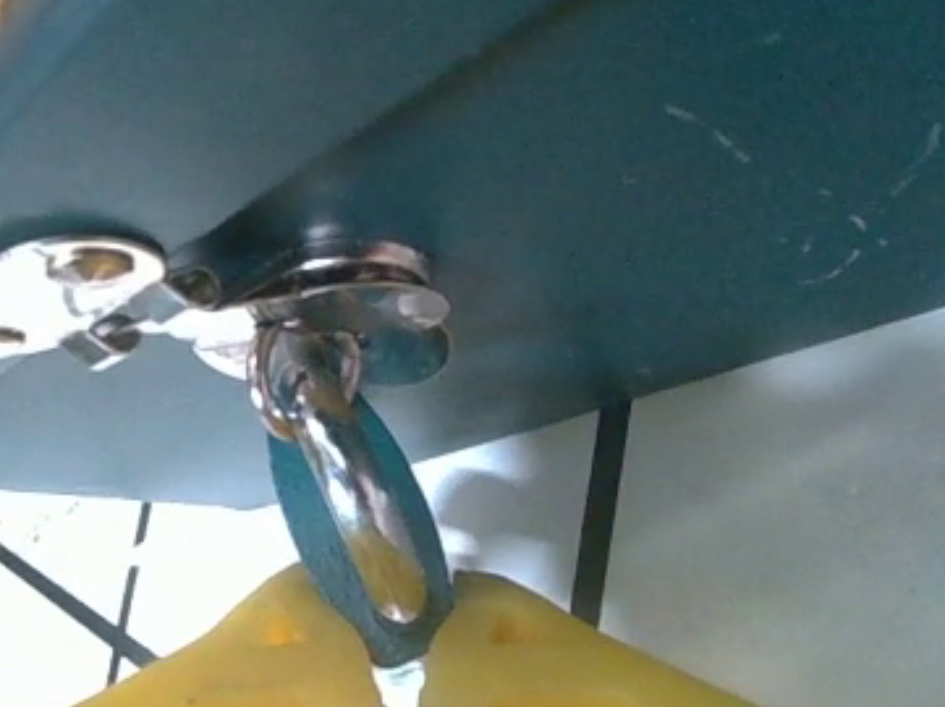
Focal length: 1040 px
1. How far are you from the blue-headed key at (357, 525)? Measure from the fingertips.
1.0 in
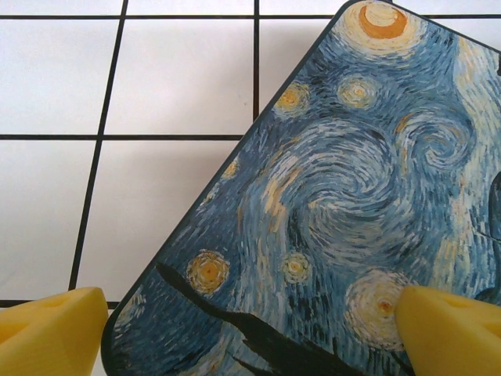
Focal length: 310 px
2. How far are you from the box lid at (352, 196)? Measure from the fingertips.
1.8 in
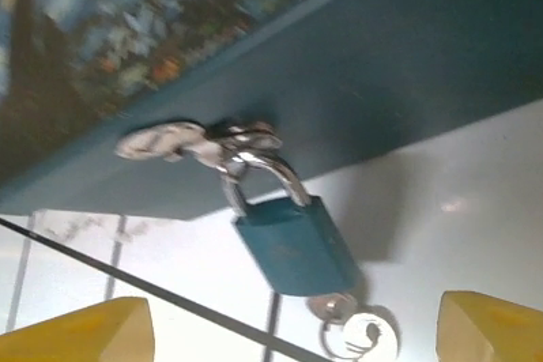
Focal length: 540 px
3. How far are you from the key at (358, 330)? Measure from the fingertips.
2.2 in
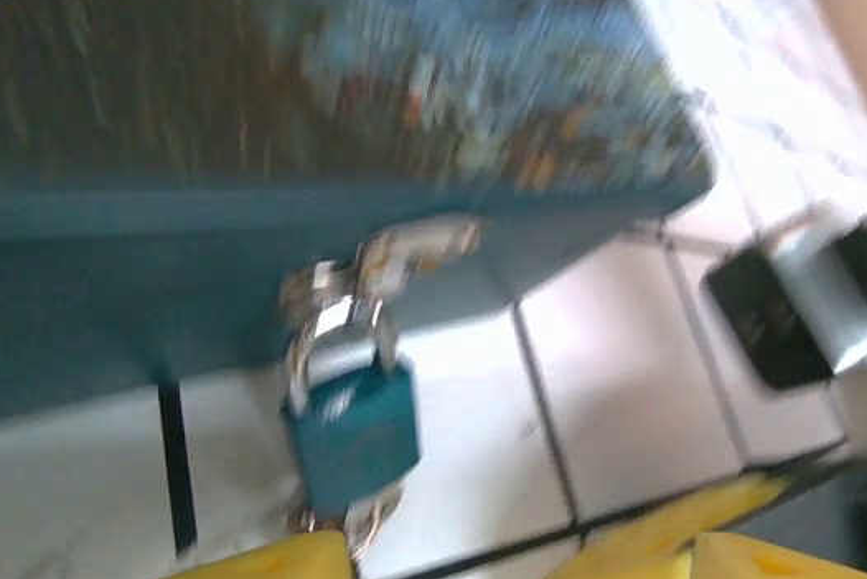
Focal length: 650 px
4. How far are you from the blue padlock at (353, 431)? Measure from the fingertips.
1.6 in
